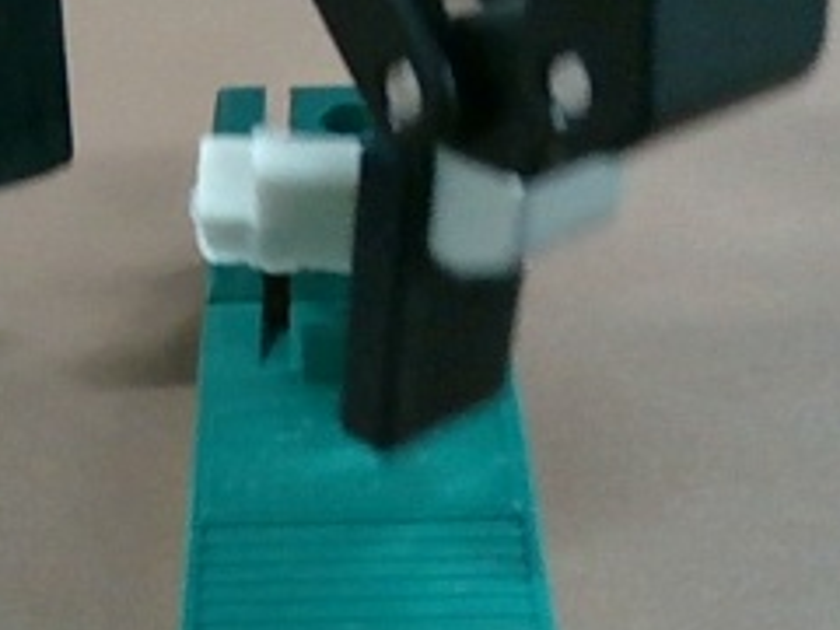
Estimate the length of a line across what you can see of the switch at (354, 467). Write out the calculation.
Real size ≈ 4.2 cm
Opposite edges: (190, 467), (526, 467)
Size in the image = 526 - 190 = 336 px
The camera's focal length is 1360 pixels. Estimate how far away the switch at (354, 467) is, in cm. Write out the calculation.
Depth = focal length · real size / size in the image = 1360 · 4.2 / 336 = 17.0 cm
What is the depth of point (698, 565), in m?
0.196
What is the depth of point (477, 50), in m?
0.126
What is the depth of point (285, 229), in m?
0.163
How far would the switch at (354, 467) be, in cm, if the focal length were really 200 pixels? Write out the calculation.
Depth = focal length · real size / size in the image = 200 · 4.2 / 336 = 2.5 cm
